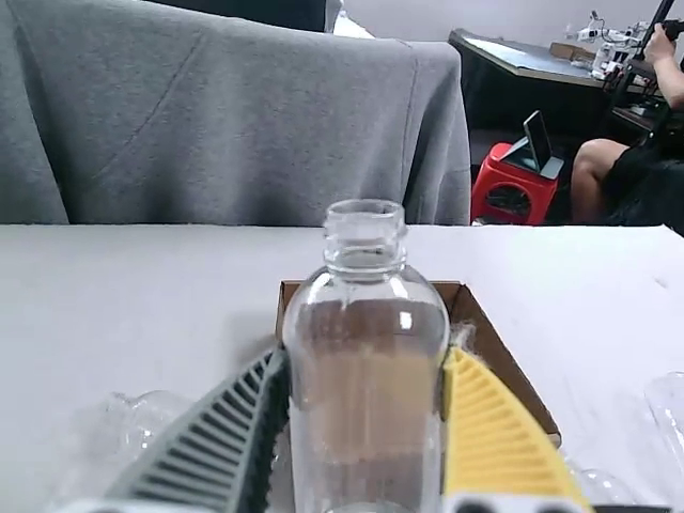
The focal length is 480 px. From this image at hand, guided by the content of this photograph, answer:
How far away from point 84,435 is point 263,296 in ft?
0.548

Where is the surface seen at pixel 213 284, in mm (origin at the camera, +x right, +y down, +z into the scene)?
(-96, 26, 393)

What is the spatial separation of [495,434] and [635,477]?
0.311 metres

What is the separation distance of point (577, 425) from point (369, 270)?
0.302m

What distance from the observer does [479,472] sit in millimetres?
81

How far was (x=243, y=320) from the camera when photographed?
373 millimetres

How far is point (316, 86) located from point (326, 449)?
0.401 metres

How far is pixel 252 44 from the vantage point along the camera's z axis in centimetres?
42.5

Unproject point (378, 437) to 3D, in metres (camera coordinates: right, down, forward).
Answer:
(0.011, 0.044, 0.115)

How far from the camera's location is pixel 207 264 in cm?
41.2

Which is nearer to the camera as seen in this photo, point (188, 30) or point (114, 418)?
point (114, 418)

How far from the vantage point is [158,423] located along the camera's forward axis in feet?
0.927

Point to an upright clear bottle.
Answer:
(364, 321)

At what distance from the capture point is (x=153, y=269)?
38.6cm

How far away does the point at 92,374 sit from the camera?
0.977 feet

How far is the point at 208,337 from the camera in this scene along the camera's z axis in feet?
1.147

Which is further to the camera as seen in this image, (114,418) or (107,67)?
(107,67)
